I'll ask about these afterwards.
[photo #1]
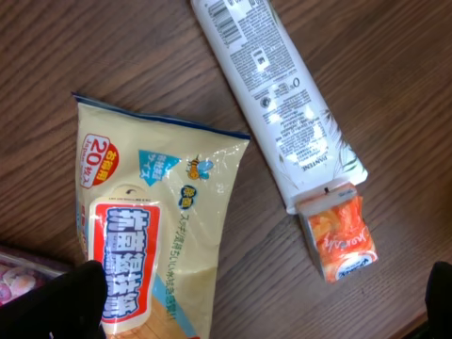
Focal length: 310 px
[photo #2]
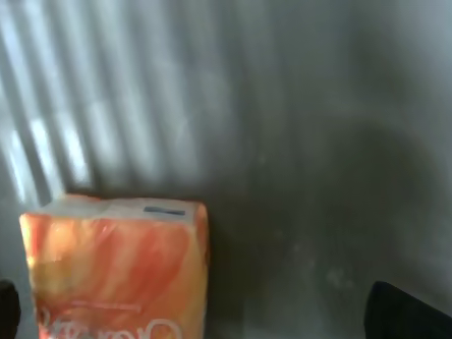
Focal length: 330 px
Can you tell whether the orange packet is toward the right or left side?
left
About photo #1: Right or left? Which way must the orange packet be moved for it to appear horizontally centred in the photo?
left
